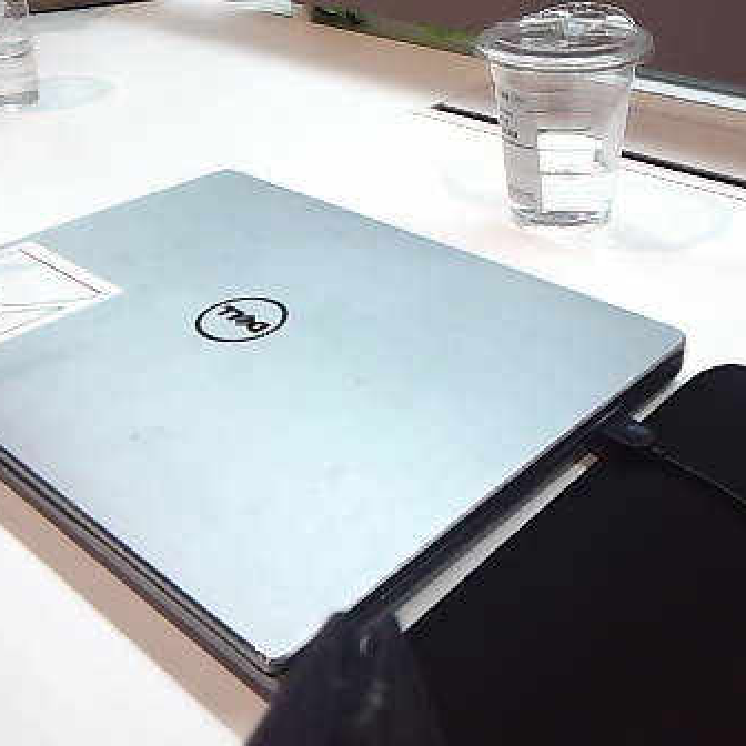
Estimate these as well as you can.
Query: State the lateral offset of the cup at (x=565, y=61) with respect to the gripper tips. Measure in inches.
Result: 2.1 inches right
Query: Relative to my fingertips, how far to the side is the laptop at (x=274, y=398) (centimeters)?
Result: 6.9 centimeters left
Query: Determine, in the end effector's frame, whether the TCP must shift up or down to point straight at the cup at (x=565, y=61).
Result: down
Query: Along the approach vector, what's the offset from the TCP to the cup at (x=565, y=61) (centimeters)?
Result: 43.0 centimeters
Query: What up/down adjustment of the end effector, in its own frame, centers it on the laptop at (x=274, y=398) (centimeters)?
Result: 16.8 centimeters down
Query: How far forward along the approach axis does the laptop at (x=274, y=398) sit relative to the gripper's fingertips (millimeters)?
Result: 243 millimeters
